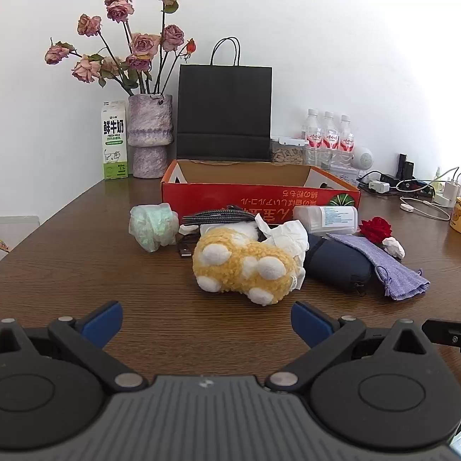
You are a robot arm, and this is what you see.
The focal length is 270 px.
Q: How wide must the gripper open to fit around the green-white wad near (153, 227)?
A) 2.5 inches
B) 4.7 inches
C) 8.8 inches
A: A
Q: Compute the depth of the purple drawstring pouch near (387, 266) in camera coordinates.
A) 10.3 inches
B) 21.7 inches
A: A
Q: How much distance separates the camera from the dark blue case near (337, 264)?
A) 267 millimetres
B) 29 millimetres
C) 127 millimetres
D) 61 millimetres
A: A
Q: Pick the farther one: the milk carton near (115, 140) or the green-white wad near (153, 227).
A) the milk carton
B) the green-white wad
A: A
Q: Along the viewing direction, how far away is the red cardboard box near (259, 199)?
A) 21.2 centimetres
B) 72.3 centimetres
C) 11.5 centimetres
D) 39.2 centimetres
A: D
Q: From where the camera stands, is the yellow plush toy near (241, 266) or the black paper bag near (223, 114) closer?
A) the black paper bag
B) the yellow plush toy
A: B
